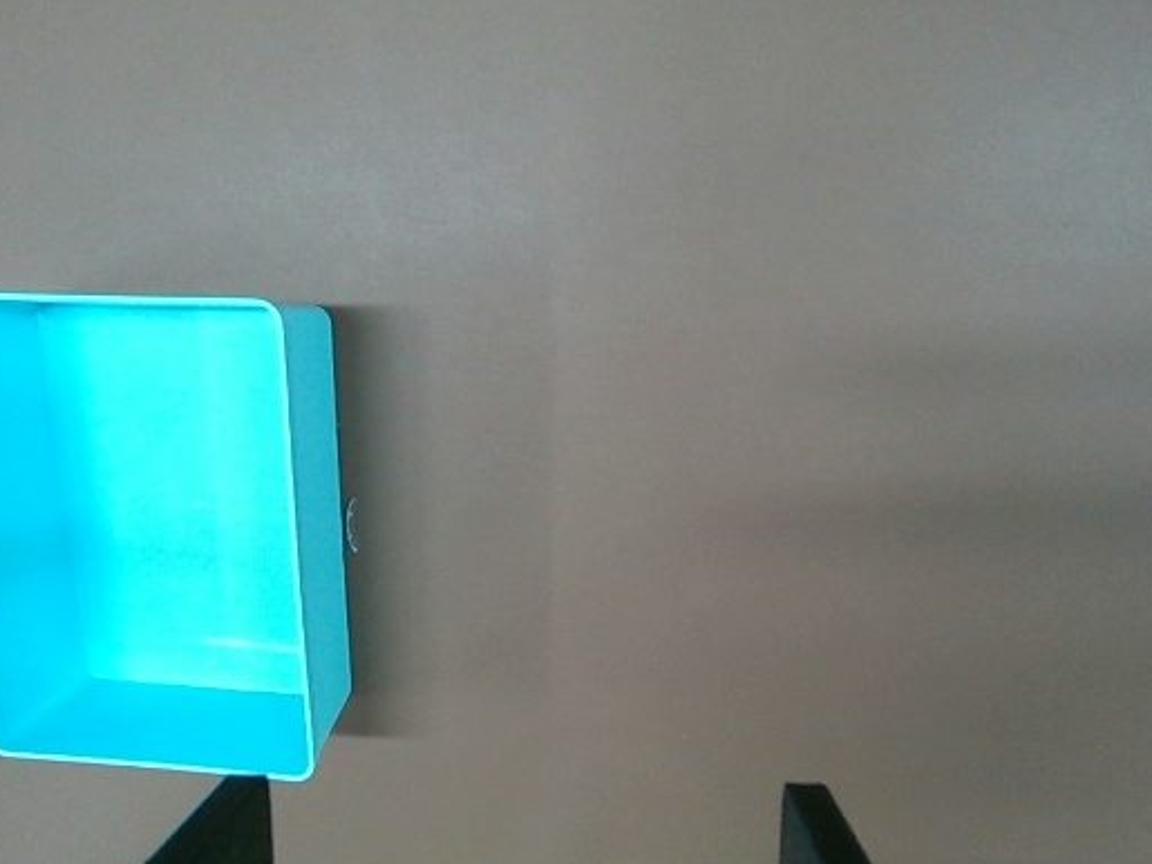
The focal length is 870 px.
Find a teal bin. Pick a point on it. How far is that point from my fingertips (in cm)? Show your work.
Where the fingertips would meet: pixel (527, 832), depth ≈ 16.4 cm
Teal bin: pixel (135, 448), depth ≈ 64.4 cm
Forward = object depth - fingertip depth = 64.4 - 16.4 = 48.0 cm
Right of the fingertips ≈ -32.3 cm
Down from the fingertips ≈ -10.4 cm
Straight-line distance = √(forward² + right² + down²) = √(48.0² + (-32.3)² + (-10.4)²) = 58.8 cm
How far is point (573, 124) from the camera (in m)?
0.556
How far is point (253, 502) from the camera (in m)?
0.646
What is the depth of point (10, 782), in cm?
73.4
